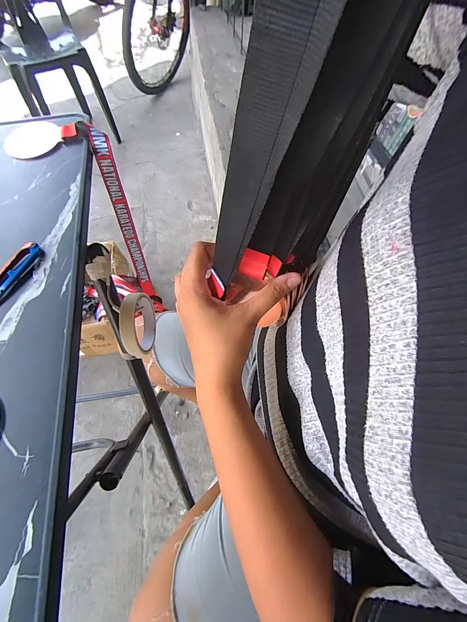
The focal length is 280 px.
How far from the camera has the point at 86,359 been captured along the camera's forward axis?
0.971 meters

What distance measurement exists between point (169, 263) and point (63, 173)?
32.90 inches

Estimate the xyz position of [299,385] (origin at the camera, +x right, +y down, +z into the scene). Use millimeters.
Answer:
(61, 70, 256)

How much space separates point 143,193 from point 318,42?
59.27 inches

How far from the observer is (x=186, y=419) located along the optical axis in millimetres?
892

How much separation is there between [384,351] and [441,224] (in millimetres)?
70

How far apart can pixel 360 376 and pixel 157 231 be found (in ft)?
4.236

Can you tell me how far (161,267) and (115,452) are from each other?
88.7cm

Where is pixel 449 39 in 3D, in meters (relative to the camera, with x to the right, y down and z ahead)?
(0.135, -0.169, 0.189)

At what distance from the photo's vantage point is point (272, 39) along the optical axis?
13.0 cm

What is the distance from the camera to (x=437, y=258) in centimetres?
14.6

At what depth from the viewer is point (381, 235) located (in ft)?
0.551

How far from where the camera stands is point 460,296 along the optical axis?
0.134 metres

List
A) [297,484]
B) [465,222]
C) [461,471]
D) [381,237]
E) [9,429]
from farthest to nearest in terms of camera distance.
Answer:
[297,484]
[9,429]
[381,237]
[465,222]
[461,471]

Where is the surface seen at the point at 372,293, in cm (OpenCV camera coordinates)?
(8.4, -0.9, 17.3)

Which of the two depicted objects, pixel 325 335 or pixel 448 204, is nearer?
pixel 448 204

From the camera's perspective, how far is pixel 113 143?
5.588ft

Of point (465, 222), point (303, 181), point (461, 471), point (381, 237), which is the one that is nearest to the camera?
point (461, 471)

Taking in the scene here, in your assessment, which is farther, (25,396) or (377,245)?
(25,396)

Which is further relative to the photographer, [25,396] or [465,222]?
[25,396]

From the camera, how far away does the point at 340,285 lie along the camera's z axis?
20.3 centimetres

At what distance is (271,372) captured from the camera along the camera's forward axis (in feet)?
1.005

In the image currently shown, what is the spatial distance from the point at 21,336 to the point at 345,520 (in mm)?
347
